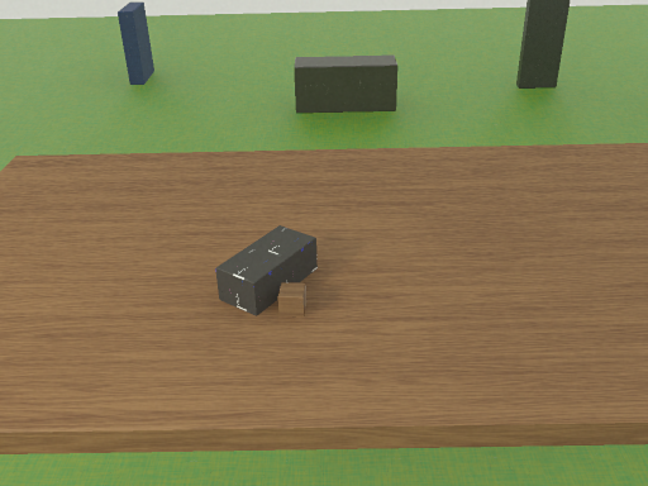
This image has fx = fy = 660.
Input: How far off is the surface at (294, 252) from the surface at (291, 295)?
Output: 58 mm
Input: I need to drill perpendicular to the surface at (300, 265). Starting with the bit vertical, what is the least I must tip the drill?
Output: 90°
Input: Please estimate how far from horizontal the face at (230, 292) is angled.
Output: 90°
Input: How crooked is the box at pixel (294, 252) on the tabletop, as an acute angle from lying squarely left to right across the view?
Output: 55°
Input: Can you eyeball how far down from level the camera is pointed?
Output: 31°
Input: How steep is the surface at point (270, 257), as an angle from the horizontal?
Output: 0°
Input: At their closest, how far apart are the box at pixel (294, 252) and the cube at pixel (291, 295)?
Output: 6 mm
